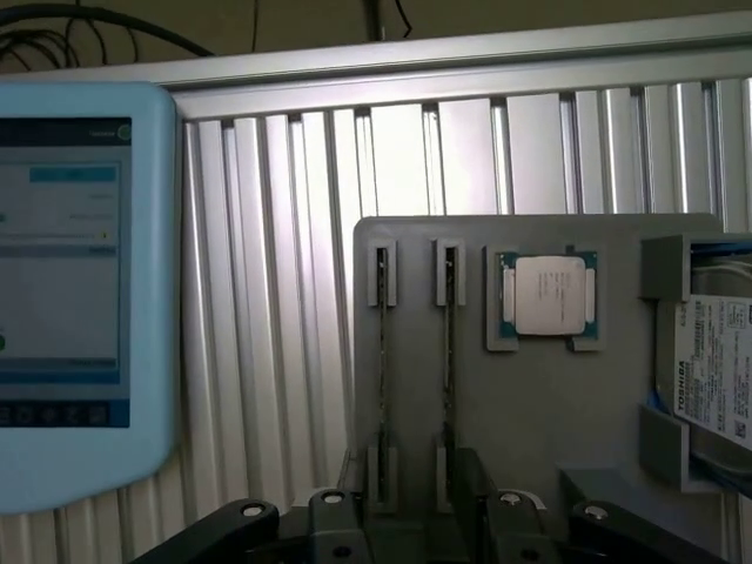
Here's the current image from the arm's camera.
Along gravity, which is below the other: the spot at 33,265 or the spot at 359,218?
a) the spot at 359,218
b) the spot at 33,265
a
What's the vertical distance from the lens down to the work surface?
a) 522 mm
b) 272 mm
b
